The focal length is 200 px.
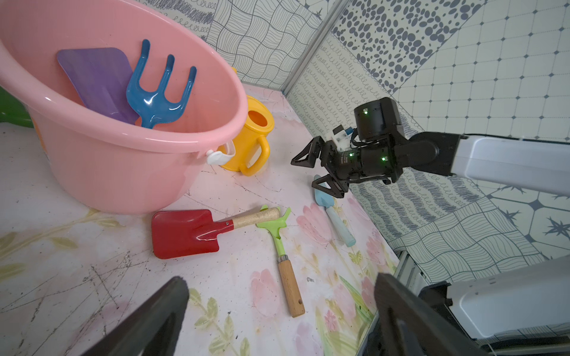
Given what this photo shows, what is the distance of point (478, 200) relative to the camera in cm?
52.4

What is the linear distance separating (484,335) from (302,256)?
283mm

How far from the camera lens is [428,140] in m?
0.299

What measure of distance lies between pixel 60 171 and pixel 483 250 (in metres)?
0.855

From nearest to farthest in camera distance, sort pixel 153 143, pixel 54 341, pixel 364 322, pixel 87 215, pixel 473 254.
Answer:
pixel 153 143, pixel 54 341, pixel 87 215, pixel 364 322, pixel 473 254

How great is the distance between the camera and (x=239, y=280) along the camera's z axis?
1.019ft

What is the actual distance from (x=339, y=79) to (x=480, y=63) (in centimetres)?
37.3

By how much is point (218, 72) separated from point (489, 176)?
0.397 m

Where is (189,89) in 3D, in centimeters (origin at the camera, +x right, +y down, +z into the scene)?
(-14.0, -11.9, 30.5)

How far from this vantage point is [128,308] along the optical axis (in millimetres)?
225

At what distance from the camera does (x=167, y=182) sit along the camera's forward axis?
0.228 meters

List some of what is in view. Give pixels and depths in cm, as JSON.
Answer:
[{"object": "purple scoop", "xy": [96, 80], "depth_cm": 24.3}, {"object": "blue fork", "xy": [157, 98], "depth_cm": 28.0}]

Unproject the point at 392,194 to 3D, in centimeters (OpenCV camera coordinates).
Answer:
(37.0, 6.5, 66.2)

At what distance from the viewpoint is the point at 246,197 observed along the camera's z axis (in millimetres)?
411

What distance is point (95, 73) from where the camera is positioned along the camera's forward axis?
0.242 meters

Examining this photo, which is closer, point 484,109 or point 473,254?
point 484,109

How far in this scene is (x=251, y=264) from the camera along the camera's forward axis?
33.6cm

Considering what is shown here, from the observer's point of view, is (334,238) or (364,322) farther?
(334,238)
